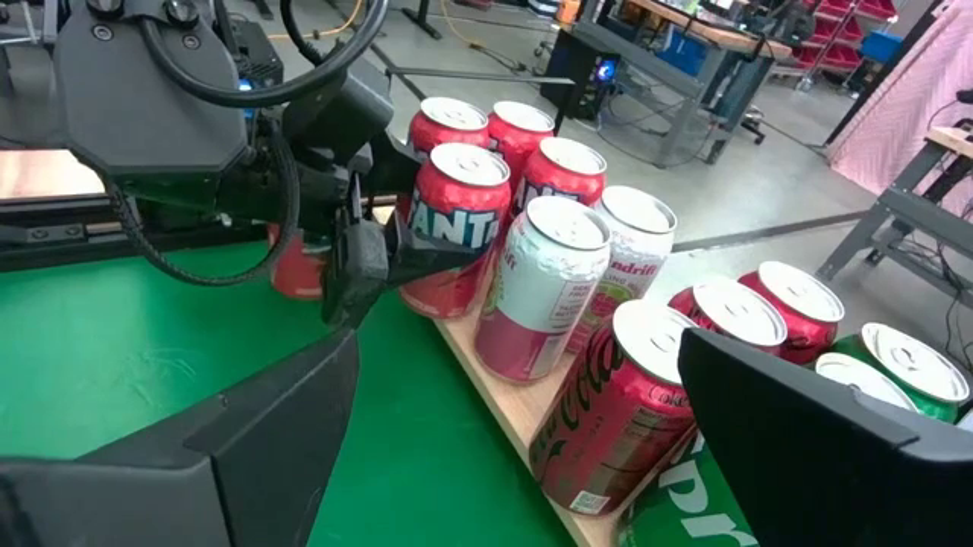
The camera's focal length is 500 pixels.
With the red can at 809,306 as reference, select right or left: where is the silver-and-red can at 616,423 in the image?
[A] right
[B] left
[B] left

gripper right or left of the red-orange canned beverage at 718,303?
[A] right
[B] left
[B] left

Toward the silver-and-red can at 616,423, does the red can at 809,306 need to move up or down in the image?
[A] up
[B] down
[B] down

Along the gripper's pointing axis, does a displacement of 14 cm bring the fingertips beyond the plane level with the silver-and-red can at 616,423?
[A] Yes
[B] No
[A] Yes

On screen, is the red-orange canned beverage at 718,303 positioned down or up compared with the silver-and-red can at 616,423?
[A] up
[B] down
[A] up

